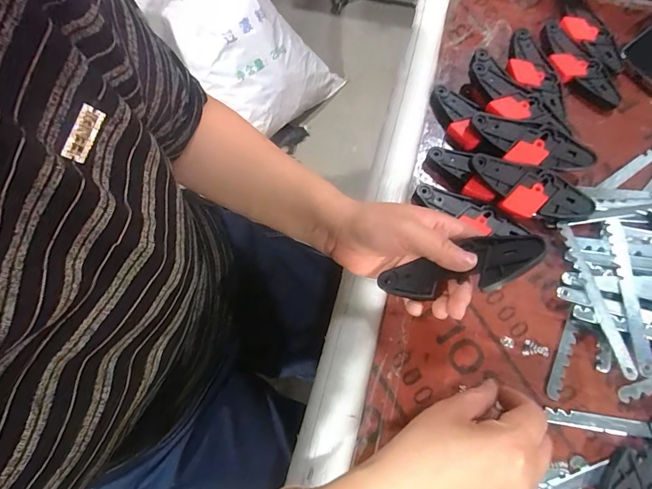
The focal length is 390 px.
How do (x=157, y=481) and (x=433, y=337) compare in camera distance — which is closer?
(x=433, y=337)

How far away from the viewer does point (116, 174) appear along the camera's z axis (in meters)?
0.215

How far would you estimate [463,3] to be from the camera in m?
0.466

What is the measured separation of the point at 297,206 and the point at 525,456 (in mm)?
234

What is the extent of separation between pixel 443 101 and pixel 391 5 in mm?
1163

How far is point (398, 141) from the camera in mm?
399

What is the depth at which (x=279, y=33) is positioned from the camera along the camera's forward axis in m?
1.041

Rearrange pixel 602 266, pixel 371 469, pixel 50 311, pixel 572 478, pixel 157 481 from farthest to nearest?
pixel 157 481 → pixel 602 266 → pixel 572 478 → pixel 371 469 → pixel 50 311

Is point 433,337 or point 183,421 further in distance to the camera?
point 183,421

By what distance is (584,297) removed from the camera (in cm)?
33.7

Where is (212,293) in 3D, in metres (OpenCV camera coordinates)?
(-0.123, 0.054, 0.431)

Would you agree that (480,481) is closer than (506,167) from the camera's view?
Yes

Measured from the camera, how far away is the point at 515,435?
228mm

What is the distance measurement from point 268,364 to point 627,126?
0.518 m

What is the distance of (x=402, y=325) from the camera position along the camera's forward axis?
0.350 metres

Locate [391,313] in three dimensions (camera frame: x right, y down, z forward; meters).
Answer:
(0.061, 0.063, 0.353)

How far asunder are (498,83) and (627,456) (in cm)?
36.4

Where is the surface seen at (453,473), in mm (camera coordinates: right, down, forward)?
(76, 134, 223)

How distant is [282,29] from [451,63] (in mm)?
771

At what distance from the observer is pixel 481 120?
0.377 metres

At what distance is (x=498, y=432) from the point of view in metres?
0.230

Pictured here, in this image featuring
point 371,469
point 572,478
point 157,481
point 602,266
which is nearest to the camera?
point 371,469

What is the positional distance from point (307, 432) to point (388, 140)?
0.957 feet
